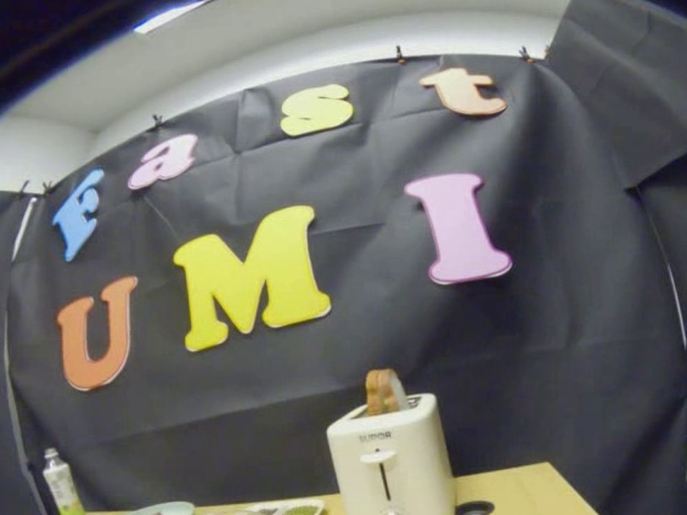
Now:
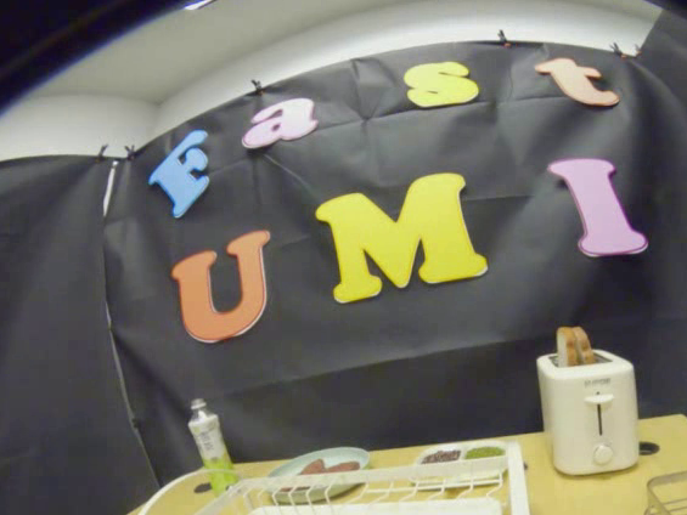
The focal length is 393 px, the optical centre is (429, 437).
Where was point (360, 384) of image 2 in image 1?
[205, 435]
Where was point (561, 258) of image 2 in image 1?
[409, 289]
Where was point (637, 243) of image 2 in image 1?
[499, 265]
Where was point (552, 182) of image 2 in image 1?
[409, 205]
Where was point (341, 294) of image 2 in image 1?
[191, 342]
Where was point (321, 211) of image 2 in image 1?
[178, 256]
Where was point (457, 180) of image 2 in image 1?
[307, 213]
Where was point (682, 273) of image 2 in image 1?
[561, 296]
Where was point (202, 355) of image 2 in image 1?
[78, 402]
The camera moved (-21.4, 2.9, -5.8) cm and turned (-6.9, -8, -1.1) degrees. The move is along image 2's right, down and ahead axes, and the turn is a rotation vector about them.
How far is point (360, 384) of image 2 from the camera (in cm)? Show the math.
In image 1: (205, 435)
Lens distortion: too large to triangulate
Depth by eye ≈ 84.2 cm
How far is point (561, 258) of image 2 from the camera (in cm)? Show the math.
In image 1: (409, 289)
Lens distortion: too large to triangulate
Depth by eye ≈ 70.7 cm
